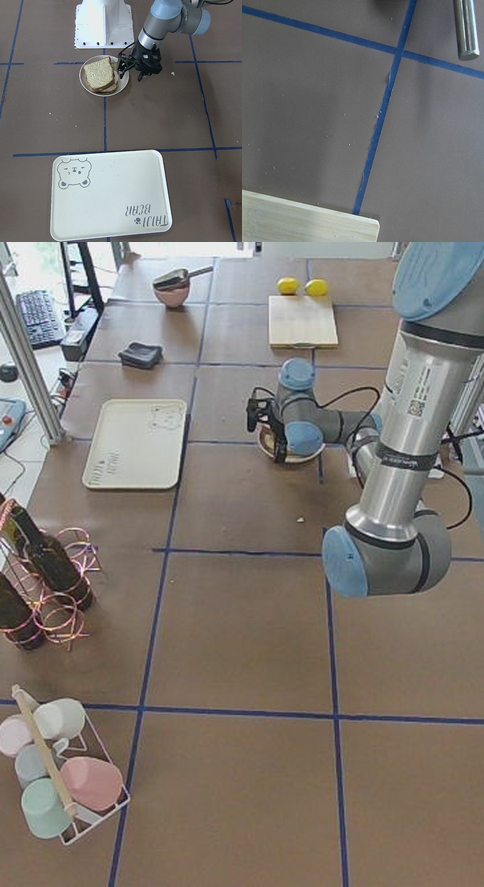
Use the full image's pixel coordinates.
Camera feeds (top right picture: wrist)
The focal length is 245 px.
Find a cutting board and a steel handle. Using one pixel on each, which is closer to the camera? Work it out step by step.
Cutting board: pixel (273, 227), depth ≈ 33.4 cm
Steel handle: pixel (466, 26), depth ≈ 23.4 cm
Depths: 23.4 < 33.4
Answer: steel handle
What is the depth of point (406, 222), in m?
0.353
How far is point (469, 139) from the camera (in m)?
0.351
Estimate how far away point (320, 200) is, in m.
0.348
